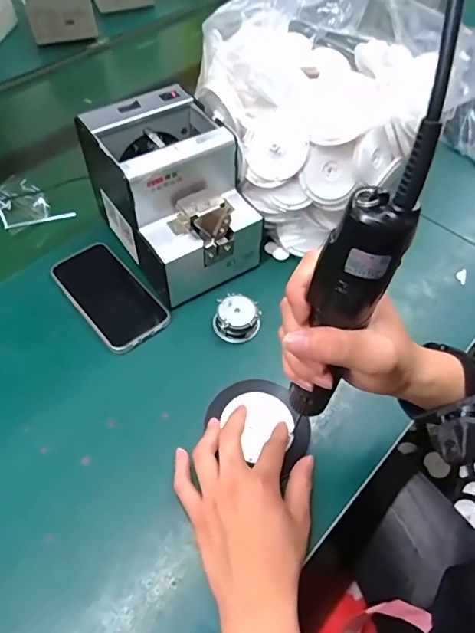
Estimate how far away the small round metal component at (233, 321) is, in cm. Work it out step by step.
Opposite edges: (236, 294), (236, 343)
True size across the line of sight ~ 5.3 cm
Apparent size = 343 - 294 = 49 px
Focal length ~ 470 px
Distance = focal length * true size / apparent size = 470 * 5.3 / 49 = 50.8 cm
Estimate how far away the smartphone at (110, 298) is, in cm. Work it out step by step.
Opposite edges: (74, 253), (146, 340)
True size across the line of sight ~ 12.6 cm
Apparent size = sqrt((146 - 74)**2 + (340 - 253)**2) = 113 px
Distance = focal length * true size / apparent size = 470 * 12.6 / 113 = 52.4 cm
